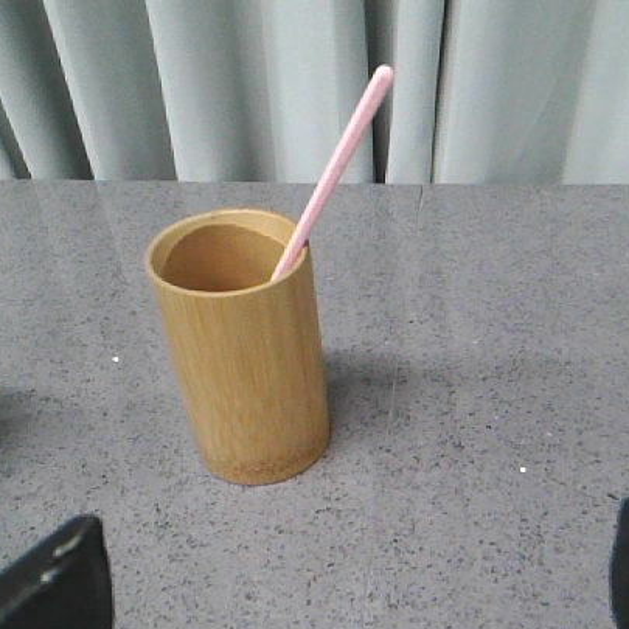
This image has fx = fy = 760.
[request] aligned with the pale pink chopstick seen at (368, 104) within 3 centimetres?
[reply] no
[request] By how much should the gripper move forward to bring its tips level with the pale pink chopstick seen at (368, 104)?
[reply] about 23.9 centimetres
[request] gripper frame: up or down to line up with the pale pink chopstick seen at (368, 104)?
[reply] up
